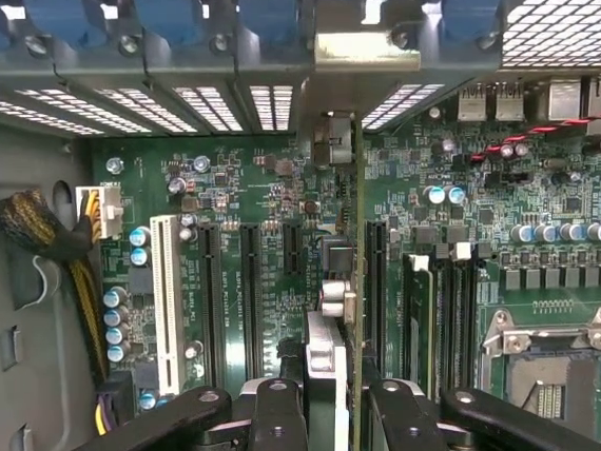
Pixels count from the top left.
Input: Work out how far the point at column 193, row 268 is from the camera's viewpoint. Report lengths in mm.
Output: 207 mm
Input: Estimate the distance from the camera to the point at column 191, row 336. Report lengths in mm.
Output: 209 mm
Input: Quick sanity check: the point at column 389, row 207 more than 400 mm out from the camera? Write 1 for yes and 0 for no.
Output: 0
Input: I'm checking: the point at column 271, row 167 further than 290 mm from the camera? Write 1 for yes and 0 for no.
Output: 0
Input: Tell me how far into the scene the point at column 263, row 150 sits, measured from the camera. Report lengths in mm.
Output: 204 mm
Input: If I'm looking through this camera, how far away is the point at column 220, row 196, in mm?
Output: 205 mm
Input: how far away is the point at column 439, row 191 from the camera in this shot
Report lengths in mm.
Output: 203 mm
